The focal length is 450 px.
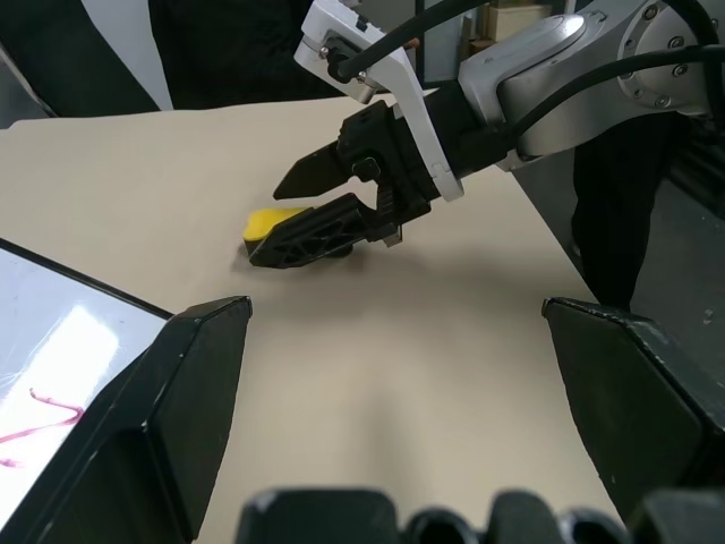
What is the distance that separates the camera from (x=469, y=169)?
0.755ft

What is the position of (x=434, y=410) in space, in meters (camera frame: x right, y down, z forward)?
(0.031, 0.058, 0.190)

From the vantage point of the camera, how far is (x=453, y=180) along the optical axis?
22.4 centimetres

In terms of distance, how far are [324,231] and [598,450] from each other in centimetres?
18.3

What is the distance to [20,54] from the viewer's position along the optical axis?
79.1 cm

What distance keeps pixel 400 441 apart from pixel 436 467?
0.057 ft

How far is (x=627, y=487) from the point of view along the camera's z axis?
0.236 ft

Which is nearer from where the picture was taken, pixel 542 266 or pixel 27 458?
pixel 27 458

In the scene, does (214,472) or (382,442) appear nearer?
(214,472)

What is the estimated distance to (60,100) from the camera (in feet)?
2.665

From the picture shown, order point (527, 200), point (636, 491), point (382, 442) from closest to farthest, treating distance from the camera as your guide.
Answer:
point (636, 491) < point (382, 442) < point (527, 200)

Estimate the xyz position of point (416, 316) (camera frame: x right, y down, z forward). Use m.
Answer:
(0.028, 0.022, 0.234)

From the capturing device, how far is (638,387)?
0.069 m

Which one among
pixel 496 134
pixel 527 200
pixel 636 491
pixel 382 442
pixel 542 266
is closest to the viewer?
pixel 636 491

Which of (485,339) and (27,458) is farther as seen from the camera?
(485,339)

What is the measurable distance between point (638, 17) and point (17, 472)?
0.283 metres

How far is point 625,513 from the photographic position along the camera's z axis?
0.236ft

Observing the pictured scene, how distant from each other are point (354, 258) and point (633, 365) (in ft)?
0.694

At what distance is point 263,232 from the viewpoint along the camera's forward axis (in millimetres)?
274

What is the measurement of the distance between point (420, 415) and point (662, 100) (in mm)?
179

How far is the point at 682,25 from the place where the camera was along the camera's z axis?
17.9 centimetres

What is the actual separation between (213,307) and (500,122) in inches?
7.23

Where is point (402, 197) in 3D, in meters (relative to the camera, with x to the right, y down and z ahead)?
(0.022, -0.041, 0.241)
